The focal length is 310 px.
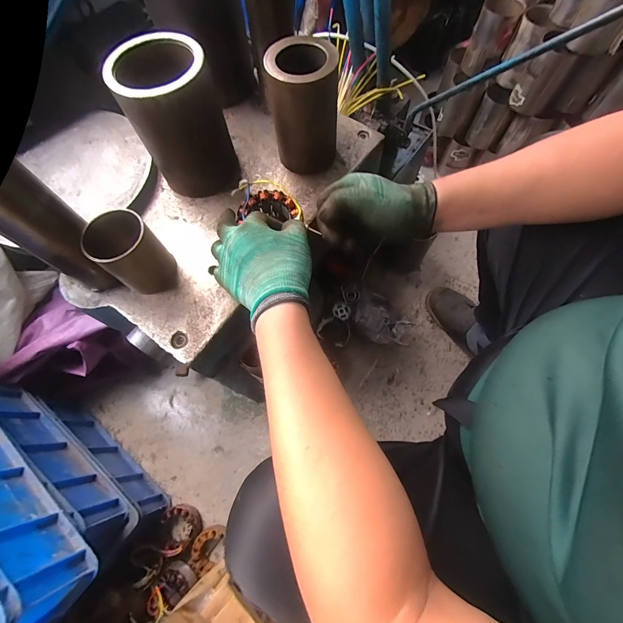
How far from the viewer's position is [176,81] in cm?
33.0

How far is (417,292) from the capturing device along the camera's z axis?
2.882 feet

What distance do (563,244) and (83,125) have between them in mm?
760

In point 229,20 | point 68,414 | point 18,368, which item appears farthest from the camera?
point 68,414

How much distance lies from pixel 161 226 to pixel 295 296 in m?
0.275

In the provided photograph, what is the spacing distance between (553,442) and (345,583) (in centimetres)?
19.5

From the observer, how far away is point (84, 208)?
0.437 metres

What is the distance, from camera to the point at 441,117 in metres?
0.905

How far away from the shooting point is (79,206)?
439 mm

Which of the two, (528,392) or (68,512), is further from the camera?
(68,512)

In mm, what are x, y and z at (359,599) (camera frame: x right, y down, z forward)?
(29, 175, 188)

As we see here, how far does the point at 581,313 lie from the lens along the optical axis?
12.67 inches

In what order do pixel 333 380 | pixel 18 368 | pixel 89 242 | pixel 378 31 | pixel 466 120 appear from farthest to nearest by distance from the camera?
1. pixel 466 120
2. pixel 18 368
3. pixel 378 31
4. pixel 89 242
5. pixel 333 380

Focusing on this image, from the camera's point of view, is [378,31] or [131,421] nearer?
[378,31]

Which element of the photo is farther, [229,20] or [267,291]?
[229,20]

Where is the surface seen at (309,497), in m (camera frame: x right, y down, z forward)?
(-0.001, 0.132, 0.219)

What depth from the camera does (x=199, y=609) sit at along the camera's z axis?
0.545m

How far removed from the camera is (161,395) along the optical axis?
31.15 inches

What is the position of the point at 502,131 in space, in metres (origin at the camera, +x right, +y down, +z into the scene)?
(0.522, -0.493, 0.848)

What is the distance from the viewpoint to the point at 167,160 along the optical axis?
0.405 m

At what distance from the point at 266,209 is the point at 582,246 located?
444 millimetres

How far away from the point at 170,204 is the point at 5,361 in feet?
1.676

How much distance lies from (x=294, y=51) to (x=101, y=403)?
2.797ft
